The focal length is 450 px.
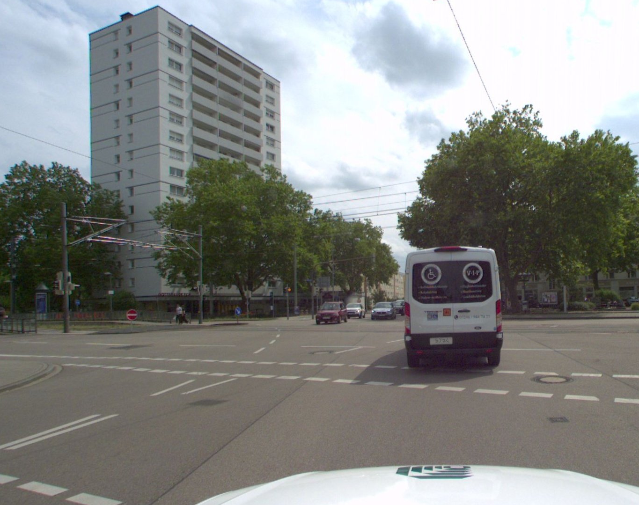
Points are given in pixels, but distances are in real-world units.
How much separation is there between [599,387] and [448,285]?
328 centimetres

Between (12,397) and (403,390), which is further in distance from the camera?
(12,397)

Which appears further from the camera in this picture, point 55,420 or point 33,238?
point 33,238

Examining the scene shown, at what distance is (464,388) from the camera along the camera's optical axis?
6.91 meters

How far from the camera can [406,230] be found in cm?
4368

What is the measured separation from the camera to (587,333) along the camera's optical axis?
1404 centimetres

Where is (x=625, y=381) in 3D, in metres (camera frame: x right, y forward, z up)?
(5.01, 6.42, -2.08)

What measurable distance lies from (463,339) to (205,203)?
53269 mm

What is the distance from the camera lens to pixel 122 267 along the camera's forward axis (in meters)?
78.8

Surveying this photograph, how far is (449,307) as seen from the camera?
8285mm

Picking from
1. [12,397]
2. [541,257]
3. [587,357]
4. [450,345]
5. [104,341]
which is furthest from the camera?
[541,257]

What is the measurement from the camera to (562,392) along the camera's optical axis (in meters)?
6.08

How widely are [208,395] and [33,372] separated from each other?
7.16 metres

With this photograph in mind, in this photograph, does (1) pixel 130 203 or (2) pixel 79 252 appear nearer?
(2) pixel 79 252

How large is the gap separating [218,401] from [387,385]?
268cm

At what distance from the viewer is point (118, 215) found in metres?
75.7

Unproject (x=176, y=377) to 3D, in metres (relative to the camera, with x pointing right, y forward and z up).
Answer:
(-2.99, 10.84, -2.76)

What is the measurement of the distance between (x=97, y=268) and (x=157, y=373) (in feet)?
224

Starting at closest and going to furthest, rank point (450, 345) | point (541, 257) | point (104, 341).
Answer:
point (450, 345), point (104, 341), point (541, 257)

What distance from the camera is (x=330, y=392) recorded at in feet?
24.7

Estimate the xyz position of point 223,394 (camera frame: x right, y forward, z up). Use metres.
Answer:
(-1.53, 8.11, -2.39)

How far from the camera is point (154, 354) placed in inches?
664

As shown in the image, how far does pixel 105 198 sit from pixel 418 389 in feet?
245
